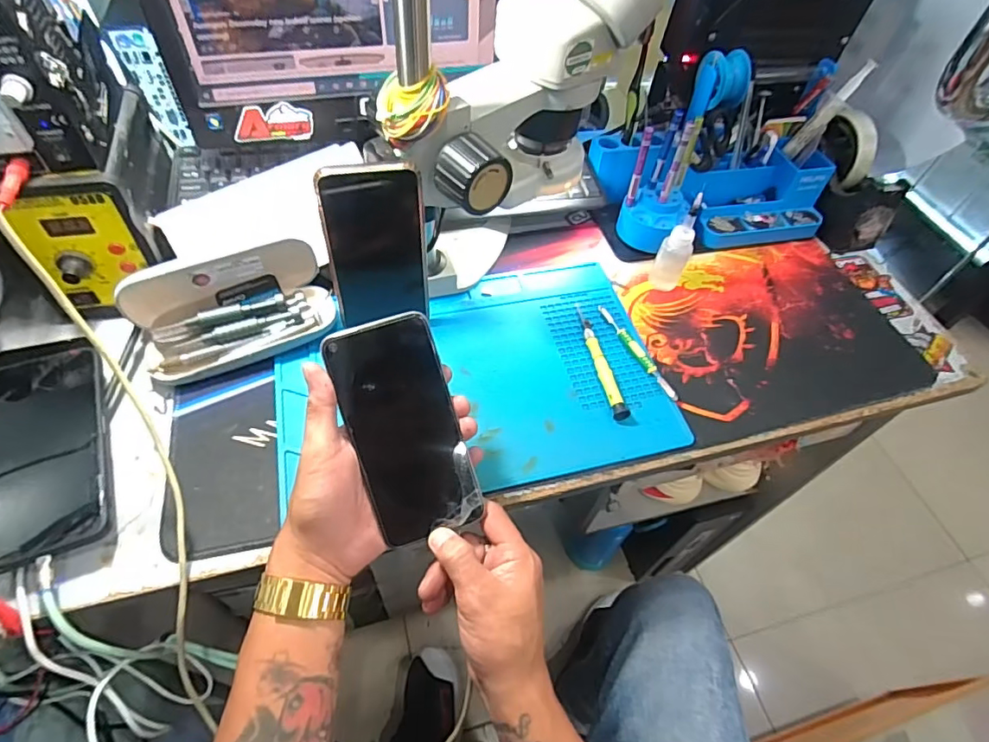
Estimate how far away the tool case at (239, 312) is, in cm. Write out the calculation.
Edge pixels: (124, 317), (313, 253)
Actual size across the line of sight ≈ 17.5 cm
Apparent size = sqrt((313 - 124)^2 + (317 - 253)^2) = 200 px
Focal length ≈ 530 px
Distance = focal length * actual size / apparent size = 530 * 17.5 / 200 = 46.4 cm
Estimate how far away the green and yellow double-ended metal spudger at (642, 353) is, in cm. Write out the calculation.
Edge pixels: (599, 305), (678, 400)
Actual size across the line of sight ≈ 11.8 cm
Apparent size = sqrt((678 - 599)^2 + (400 - 305)^2) = 124 px
Distance = focal length * actual size / apparent size = 530 * 11.8 / 124 = 50.4 cm
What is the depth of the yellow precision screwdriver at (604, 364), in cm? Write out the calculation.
Edge pixels: (576, 308), (624, 420)
Actual size across the line of sight ≈ 11.4 cm
Apparent size = sqrt((624 - 576)^2 + (420 - 308)^2) = 122 px
Distance = focal length * actual size / apparent size = 530 * 11.4 / 122 = 49.5 cm
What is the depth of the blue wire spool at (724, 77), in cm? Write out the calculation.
Edge pixels: (712, 50), (712, 110)
Actual size across the line of sight ≈ 6.3 cm
Apparent size = 110 - 50 = 60 px
Distance = focal length * actual size / apparent size = 530 * 6.3 / 60 = 55.6 cm
